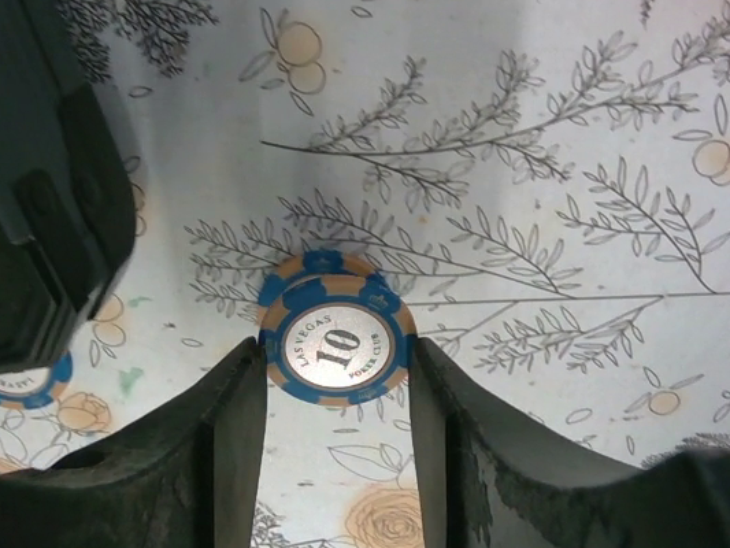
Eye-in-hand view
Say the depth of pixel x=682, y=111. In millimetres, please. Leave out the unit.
144
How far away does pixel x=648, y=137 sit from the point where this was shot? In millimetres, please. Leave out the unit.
147
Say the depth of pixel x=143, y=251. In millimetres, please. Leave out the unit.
163
